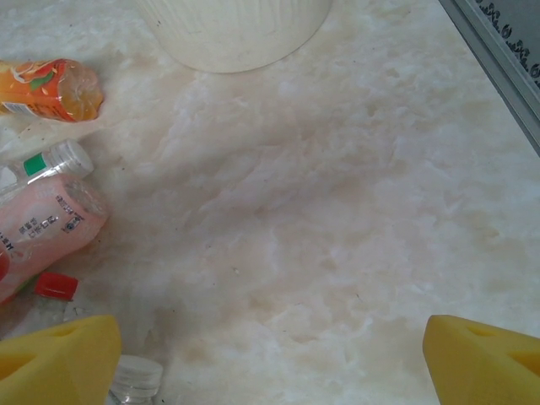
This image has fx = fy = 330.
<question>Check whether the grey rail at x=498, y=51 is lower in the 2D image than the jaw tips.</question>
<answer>No.</answer>
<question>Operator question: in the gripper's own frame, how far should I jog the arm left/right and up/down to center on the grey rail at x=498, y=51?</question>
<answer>25.8cm right / 6.9cm up.</answer>
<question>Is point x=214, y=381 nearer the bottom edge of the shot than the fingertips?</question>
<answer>Yes.</answer>
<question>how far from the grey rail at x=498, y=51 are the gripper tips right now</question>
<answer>Roughly 43.3cm.</answer>
